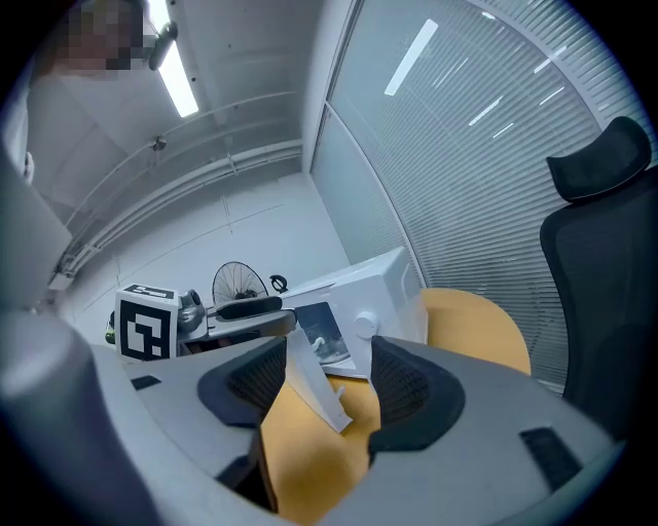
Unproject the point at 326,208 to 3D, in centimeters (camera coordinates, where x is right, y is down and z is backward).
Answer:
(1.5, -68.0, -206.1)

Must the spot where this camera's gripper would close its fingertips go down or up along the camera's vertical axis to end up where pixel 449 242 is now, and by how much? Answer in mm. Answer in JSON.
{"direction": "up", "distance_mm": 130}

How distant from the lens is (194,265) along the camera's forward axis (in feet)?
6.06

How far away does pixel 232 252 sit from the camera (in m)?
1.99

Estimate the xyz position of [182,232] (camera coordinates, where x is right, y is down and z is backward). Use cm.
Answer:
(-219.0, -38.6, -187.3)

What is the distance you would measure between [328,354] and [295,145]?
94.90 inches

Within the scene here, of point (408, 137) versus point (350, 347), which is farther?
point (408, 137)

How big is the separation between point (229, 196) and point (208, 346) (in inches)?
103.52

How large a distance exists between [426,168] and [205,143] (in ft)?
9.03

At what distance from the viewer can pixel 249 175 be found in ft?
7.31

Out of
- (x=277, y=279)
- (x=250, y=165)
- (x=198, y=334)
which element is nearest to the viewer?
(x=198, y=334)

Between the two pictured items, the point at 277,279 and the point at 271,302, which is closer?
the point at 271,302

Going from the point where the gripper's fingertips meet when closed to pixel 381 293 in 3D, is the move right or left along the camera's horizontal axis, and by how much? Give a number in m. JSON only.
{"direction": "right", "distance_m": 0.085}

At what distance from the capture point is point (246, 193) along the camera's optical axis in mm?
2169

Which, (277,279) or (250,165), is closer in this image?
(277,279)

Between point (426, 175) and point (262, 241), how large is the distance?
78.97 inches

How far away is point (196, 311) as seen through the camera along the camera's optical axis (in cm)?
14.5

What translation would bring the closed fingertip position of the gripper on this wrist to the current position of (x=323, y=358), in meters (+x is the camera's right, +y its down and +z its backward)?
(0.001, 0.234, -0.293)

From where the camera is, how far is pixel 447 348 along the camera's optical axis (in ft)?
0.91

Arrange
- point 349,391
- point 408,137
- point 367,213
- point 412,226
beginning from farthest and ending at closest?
point 367,213, point 412,226, point 408,137, point 349,391

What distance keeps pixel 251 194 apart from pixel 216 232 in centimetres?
78.1

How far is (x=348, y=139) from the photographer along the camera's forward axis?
1.07 m

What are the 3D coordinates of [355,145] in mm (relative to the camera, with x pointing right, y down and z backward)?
(226, -853, -1017)

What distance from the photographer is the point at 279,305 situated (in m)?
0.23

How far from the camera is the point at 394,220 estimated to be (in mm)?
1001

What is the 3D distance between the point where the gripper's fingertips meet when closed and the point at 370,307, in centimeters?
13.4

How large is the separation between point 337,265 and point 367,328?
192.6 cm
